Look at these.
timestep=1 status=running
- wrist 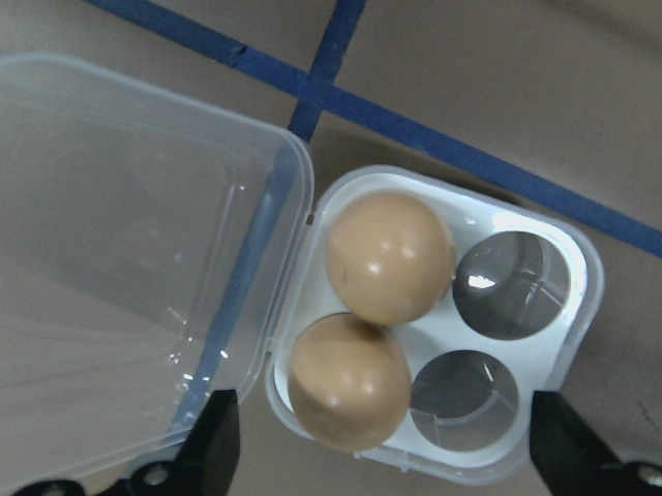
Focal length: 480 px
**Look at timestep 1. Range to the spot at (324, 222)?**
15.5 cm

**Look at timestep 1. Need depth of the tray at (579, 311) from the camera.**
16.7 cm

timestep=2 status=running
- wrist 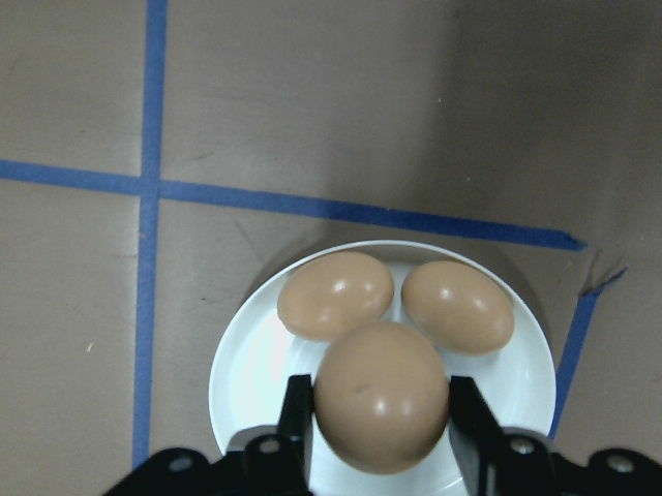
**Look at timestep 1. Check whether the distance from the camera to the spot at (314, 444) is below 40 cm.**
yep

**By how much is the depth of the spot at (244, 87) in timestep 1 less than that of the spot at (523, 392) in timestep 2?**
7.4 cm

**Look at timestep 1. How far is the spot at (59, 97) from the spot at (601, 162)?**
21.4 cm

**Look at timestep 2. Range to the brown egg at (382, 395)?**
12.4 cm

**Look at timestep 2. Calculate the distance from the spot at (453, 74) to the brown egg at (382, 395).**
16.6 cm

